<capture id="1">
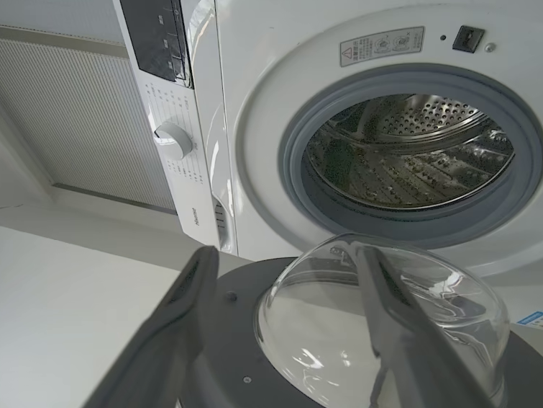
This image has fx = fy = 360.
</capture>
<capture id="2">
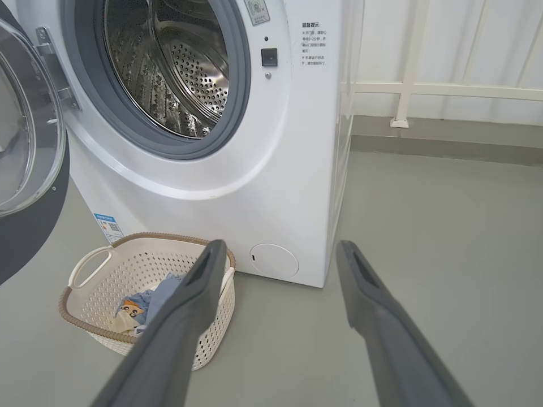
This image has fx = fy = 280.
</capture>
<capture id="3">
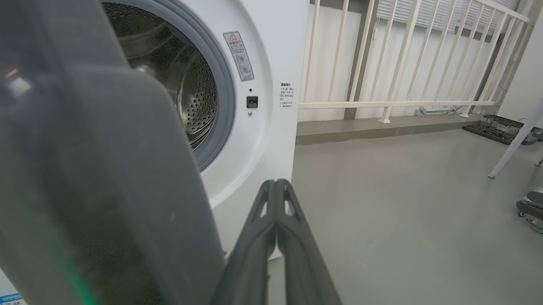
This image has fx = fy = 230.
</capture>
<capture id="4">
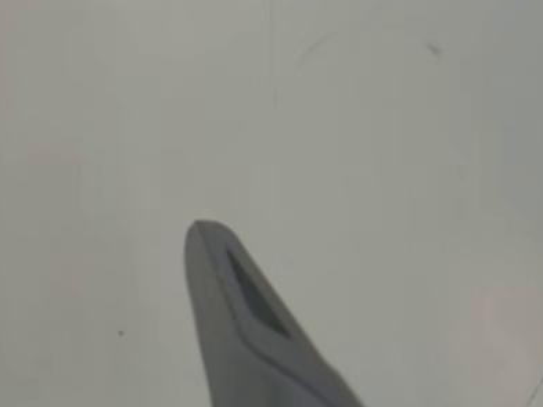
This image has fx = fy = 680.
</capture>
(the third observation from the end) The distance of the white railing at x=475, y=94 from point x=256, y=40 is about 982 millimetres.
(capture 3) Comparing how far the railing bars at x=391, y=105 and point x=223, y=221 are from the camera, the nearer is point x=223, y=221.
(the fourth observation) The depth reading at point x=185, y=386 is 291 millimetres.
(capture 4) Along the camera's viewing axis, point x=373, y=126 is 344 millimetres out.
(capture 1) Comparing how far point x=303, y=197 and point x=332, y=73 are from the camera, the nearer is point x=332, y=73.
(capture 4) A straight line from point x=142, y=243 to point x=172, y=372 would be 54 millimetres long.
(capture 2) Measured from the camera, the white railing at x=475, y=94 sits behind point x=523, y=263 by 356 millimetres.
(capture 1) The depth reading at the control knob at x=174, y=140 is 491 millimetres.
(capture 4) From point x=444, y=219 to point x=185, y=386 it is 131 millimetres.
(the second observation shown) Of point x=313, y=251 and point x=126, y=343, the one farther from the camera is point x=313, y=251.
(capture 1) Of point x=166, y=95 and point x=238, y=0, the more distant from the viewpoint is point x=166, y=95.
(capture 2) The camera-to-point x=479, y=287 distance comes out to 579 millimetres.
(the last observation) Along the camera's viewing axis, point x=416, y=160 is 342 millimetres out.
